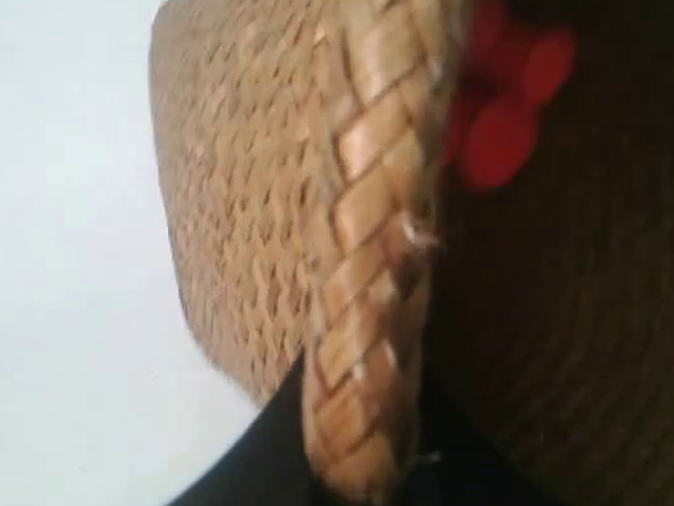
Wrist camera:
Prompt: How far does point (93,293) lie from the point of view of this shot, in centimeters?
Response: Depth: 42.8 centimeters.

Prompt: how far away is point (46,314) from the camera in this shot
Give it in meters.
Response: The depth is 0.413 meters.

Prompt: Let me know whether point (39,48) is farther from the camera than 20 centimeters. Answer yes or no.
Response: yes

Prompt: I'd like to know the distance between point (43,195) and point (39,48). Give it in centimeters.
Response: ~16.1 centimeters

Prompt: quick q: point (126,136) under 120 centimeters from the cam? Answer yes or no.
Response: yes

